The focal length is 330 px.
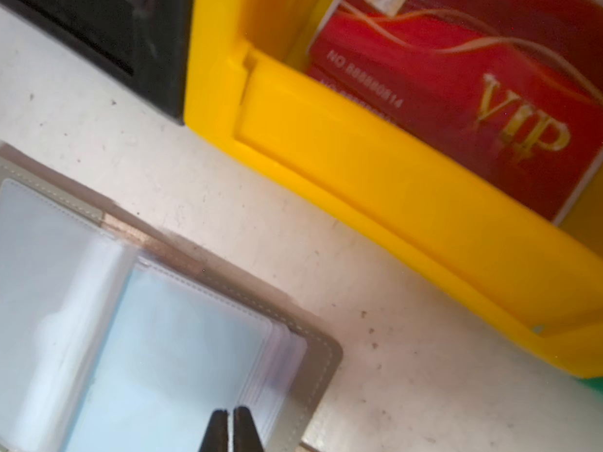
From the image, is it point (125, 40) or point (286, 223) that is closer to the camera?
point (125, 40)

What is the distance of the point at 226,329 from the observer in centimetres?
11.0

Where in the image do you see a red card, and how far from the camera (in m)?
(490, 101), 0.113 m

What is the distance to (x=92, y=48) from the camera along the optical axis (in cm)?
8.4

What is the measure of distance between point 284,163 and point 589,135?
90mm

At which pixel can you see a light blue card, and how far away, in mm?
[167,378], 108 mm

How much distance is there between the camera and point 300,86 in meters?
0.075

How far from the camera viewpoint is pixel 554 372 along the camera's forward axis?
128mm

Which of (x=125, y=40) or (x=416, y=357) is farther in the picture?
(x=416, y=357)

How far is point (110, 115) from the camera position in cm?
11.6

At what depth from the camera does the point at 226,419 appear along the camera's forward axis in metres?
0.083

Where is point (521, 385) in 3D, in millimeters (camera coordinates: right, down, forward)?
(72, 51, 128)

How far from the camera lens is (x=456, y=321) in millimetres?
126

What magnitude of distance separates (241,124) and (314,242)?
0.054 meters

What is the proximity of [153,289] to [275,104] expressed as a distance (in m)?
0.072

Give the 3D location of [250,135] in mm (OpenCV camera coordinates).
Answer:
(-14, -22, 84)

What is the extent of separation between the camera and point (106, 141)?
116mm

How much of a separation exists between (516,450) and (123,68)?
172 mm
